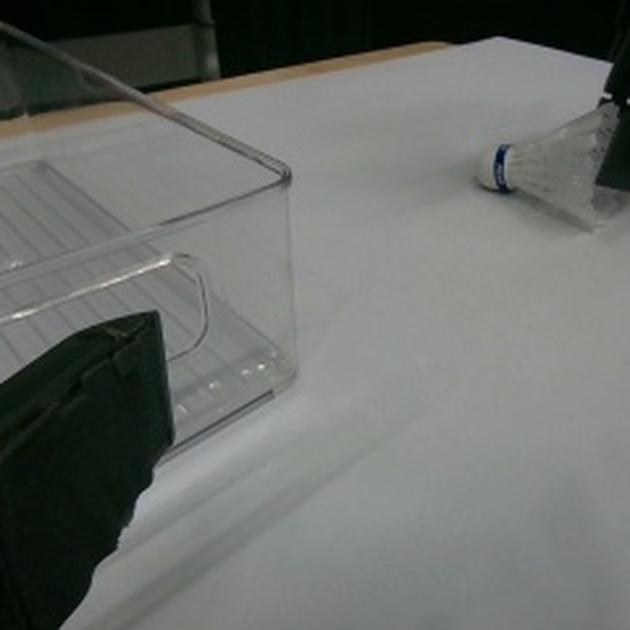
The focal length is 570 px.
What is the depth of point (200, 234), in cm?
14.2
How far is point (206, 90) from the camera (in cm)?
47.6
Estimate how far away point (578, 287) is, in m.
0.26
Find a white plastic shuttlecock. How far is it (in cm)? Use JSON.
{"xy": [544, 166], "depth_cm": 31.0}
